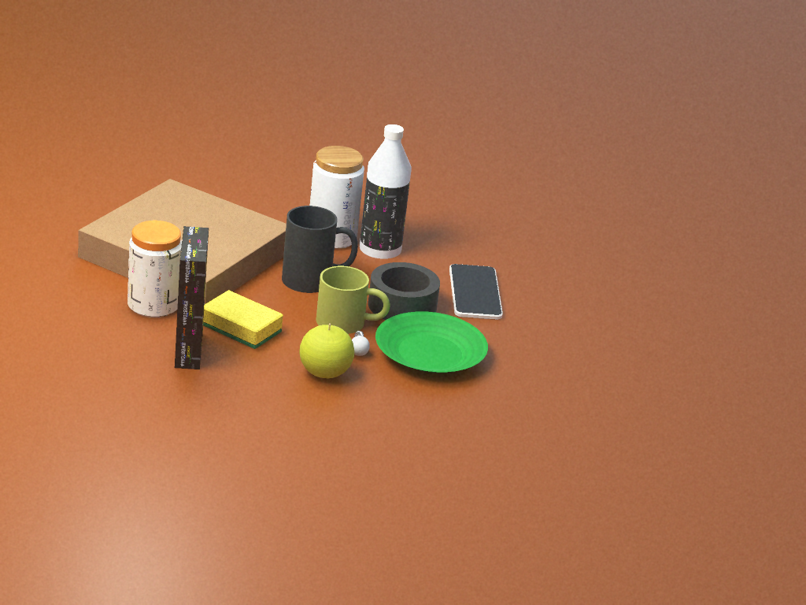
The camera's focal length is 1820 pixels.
The distance between the lens and the jar seen at [338, 187] is two hundred eighty-nine centimetres.
Between the spot at pixel [739, 151] and the box seen at [191, 297], the one that lies farther from the camera is the spot at pixel [739, 151].
The spot at pixel [255, 228] lies at roughly two hundred eighty-eight centimetres from the camera.
